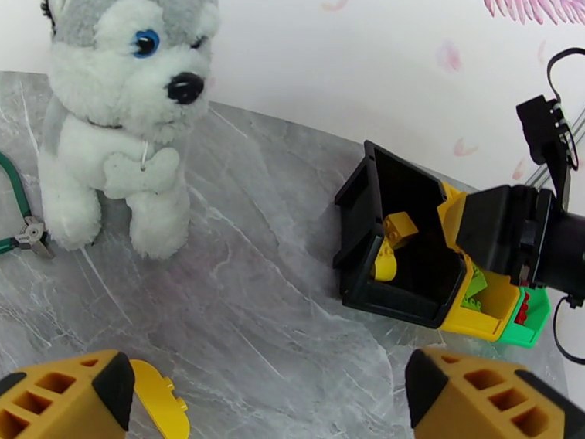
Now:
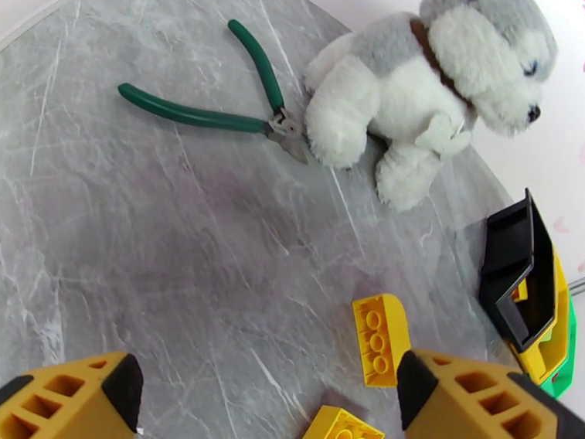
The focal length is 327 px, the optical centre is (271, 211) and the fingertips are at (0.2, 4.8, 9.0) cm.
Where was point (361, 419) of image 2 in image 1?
out of view
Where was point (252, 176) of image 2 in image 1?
[13, 289]
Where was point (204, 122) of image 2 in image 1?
out of view
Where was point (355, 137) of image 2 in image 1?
[77, 215]
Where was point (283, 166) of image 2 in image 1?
[36, 269]
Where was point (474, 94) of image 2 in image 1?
[109, 120]
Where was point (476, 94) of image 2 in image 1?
[110, 119]
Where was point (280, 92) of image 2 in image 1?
[27, 200]
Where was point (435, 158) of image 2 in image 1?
[153, 194]
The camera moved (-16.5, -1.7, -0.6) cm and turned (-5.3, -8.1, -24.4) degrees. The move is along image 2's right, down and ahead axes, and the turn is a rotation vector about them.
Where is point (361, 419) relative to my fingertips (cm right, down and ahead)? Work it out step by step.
In image 1: out of view, so can't triangulate
Estimated depth: about 18.5 cm
Right of the camera: about 6.4 cm
Down from the camera: about 14.6 cm
Offset = (right, down, depth) - fingertips = (6.4, 14.6, 18.5) - (0.2, 4.8, 9.0) = (6.2, 9.8, 9.5) cm
Between the fingers? no
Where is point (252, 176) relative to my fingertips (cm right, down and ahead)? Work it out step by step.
In image 1: (13, 289)
Lens distortion: too large to triangulate
Estimated depth: about 21.7 cm
Right of the camera = (x - centre x) * depth / focal length = (252 - 271) * 21.7 / 327 = -1.3 cm
Down from the camera = (y - centre y) * depth / focal length = (176 - 211) * 21.7 / 327 = -2.3 cm
Offset = (right, down, depth) - fingertips = (-1.3, -2.3, 21.7) - (0.2, 4.8, 9.0) = (-1.5, -7.1, 12.7) cm
Between the fingers? no
